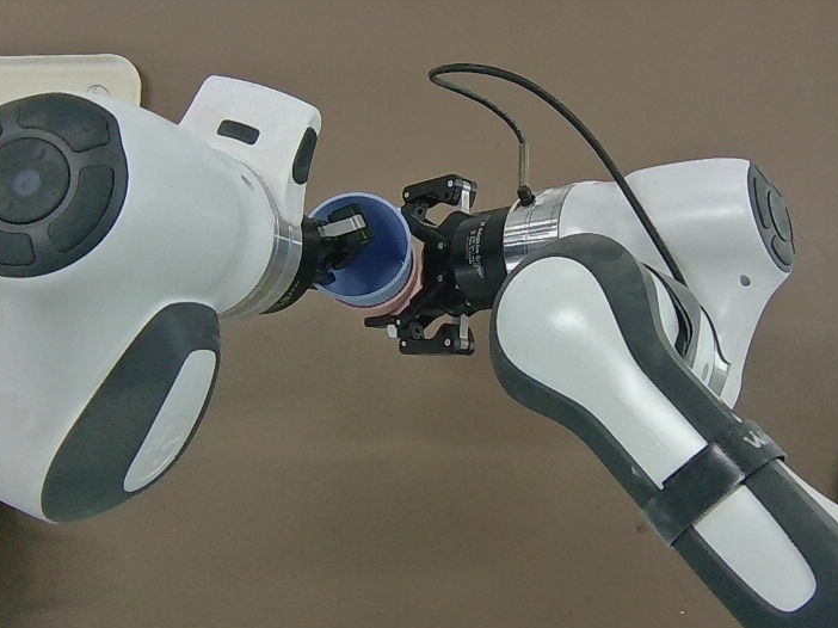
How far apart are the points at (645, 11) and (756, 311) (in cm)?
52.6
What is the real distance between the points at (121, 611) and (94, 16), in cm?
63.0
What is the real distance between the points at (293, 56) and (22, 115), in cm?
63.8
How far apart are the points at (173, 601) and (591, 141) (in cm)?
64.4
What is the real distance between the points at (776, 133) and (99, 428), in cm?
77.1
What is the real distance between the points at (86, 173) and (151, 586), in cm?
65.2
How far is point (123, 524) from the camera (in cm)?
83.0
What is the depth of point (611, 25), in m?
0.893
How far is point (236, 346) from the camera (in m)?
0.854
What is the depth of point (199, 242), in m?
0.333
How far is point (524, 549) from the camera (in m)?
0.837
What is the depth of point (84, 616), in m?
0.814
